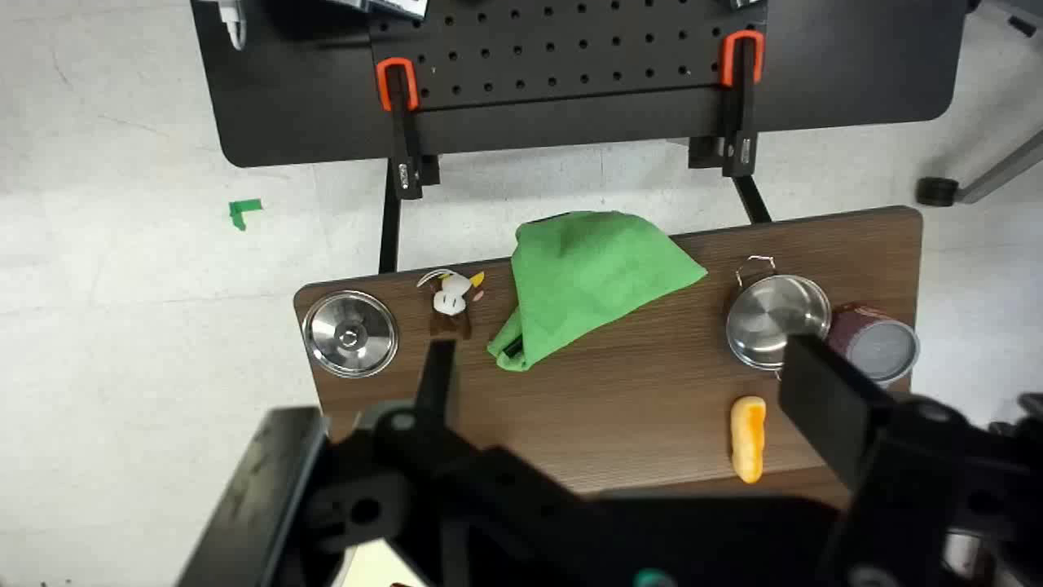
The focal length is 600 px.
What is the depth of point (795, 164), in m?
1.211
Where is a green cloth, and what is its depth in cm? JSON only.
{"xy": [596, 262], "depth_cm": 56.6}
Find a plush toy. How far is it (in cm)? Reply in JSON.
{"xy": [458, 290], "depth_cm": 58.9}
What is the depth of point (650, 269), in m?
0.565
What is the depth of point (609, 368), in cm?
62.6
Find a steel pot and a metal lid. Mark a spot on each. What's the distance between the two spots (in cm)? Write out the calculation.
Steel pot: pixel (780, 306), depth ~ 58.3 cm
Metal lid: pixel (349, 328), depth ~ 62.7 cm
Gap in the image plane ~ 43.4 cm
Depth gap = 62.7 - 58.3 = 4.4 cm
Straight-line distance = sqrt(gap in the image plane**2 + depth gap**2) = sqrt(43.4**2 + 4.4**2) = 43.6 cm
